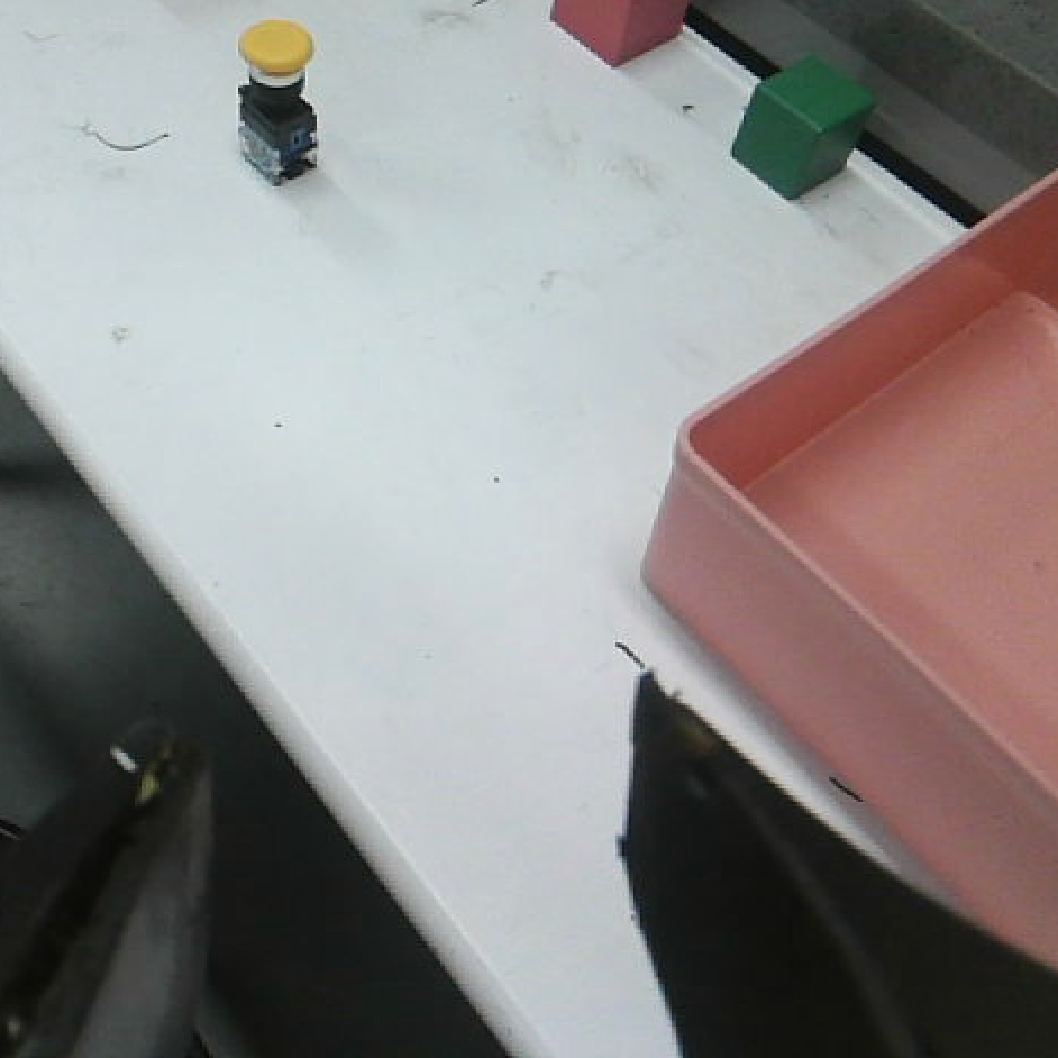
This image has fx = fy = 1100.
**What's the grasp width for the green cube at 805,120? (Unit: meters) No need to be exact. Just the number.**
0.07

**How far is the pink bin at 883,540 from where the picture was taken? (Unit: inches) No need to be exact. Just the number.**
20

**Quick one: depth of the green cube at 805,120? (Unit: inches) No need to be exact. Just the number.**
23

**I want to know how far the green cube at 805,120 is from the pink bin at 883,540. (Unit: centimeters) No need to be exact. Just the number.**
24

